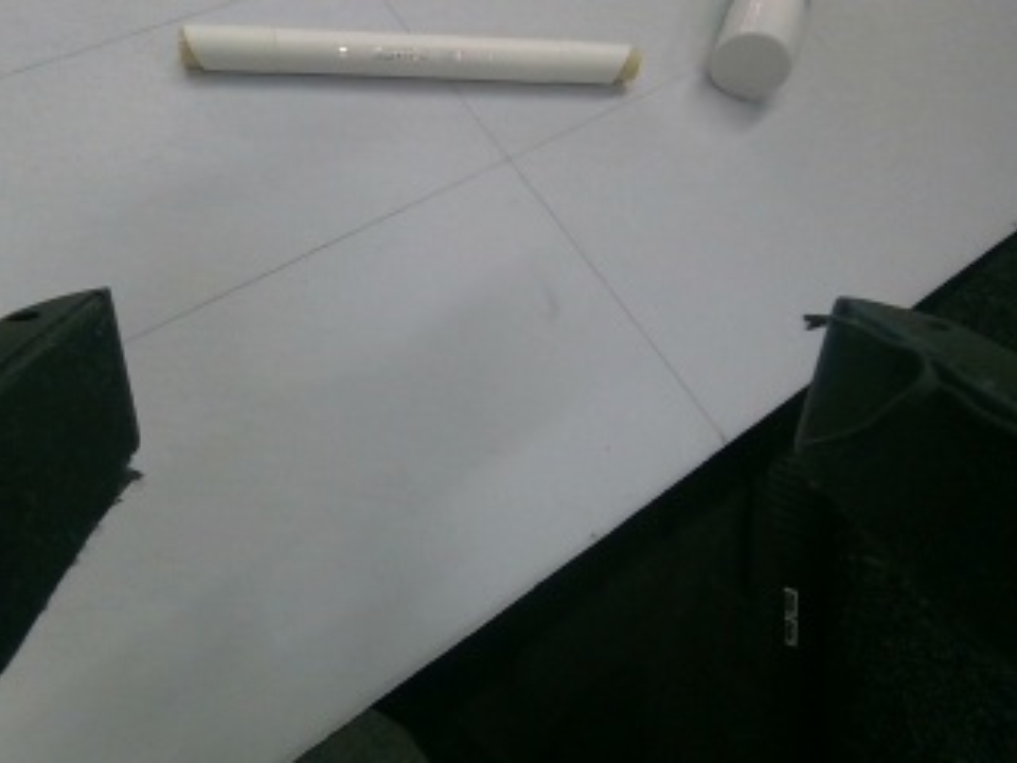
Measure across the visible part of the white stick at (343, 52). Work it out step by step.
Actual span ≈ 14.6 cm
Edge pixels: (182, 47), (639, 63)
Apparent span = sqrt((639 - 182)^2 + (63 - 47)^2) = 457 px
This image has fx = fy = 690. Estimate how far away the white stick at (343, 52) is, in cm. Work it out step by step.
Depth = focal length * actual span / apparent span = 690 * 14.6 / 457 = 22.0 cm
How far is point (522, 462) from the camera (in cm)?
18.1
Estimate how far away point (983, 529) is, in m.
0.06
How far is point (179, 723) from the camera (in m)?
0.15
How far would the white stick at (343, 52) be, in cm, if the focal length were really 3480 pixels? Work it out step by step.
Depth = focal length * actual span / apparent span = 3480 * 14.6 / 457 = 111.2 cm
